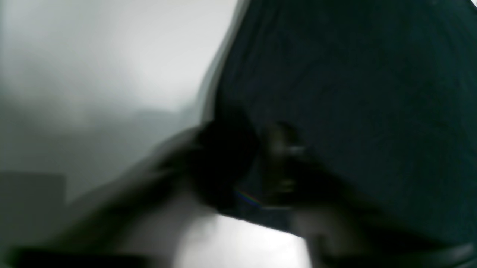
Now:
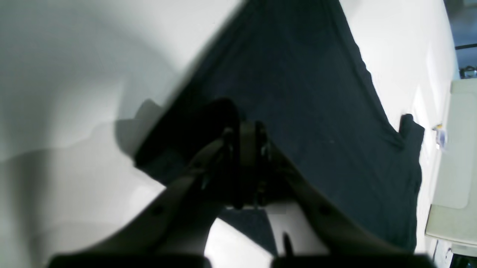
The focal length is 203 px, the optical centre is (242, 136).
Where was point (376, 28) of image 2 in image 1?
out of view
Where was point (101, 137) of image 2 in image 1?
[149, 18]
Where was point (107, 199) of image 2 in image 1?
[175, 92]
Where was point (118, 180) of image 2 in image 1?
[181, 69]
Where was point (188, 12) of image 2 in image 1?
out of view
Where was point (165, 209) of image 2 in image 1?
on the gripper
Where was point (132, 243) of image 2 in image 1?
on the gripper
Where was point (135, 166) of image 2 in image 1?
moved
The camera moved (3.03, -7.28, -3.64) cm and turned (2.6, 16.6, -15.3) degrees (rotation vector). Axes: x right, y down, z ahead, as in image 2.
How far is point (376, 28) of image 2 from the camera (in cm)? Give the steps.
Same point in image 1: out of view, so can't triangulate
Depth ≈ 37.3 cm
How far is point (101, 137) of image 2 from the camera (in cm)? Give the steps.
Same point in image 1: (149, 18)
Lens distortion: small
Without the rotation = (149, 18) rotated by (-2.6, -16.6, 15.3) degrees = (112, -20)
Shift in y = -20 - 137 = -157 px
Pixels from centre = -20 - 136 = -156 px
Depth = (focal length × move down - pixels from centre × move ahead) / shift = (203 × (-7.28) - (-156) × (-3.64)) / (-157) = (-1477.84 - 567.84) / (-157) = -2045.68 / (-157) = 13.0 cm
